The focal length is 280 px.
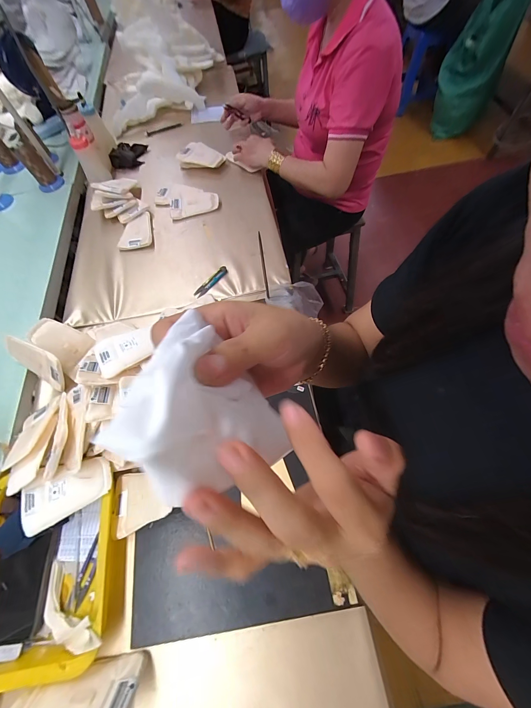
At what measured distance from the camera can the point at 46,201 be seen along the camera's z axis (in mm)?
801

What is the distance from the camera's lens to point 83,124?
0.752 meters

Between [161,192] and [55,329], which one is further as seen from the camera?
[161,192]

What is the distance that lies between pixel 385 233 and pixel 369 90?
1.252 meters

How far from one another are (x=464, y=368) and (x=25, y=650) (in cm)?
62.4

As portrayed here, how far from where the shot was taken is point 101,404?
1.392ft

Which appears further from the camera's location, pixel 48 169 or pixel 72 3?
pixel 72 3

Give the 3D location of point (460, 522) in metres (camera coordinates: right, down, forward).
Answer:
(0.135, 0.116, 0.195)

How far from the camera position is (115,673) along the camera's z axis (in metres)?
0.353

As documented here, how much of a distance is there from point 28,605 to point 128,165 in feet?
3.733

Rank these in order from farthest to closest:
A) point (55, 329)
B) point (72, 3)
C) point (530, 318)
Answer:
point (72, 3)
point (55, 329)
point (530, 318)

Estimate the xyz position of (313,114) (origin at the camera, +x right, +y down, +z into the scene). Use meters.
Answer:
(0.121, -0.605, 0.714)

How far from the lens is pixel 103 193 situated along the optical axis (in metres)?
0.734

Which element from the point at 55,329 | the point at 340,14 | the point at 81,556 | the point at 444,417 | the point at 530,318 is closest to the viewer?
the point at 530,318

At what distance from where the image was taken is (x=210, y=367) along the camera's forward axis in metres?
0.142

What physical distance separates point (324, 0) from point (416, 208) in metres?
1.354

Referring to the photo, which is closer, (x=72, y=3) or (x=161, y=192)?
(x=161, y=192)

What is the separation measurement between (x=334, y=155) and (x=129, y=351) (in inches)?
25.10

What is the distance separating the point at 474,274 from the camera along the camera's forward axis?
0.205 m

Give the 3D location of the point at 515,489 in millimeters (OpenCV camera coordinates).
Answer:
(151, 82, 171)

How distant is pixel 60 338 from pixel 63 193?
0.522 m

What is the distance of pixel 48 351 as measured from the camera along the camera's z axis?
528mm

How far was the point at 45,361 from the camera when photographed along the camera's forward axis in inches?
20.57
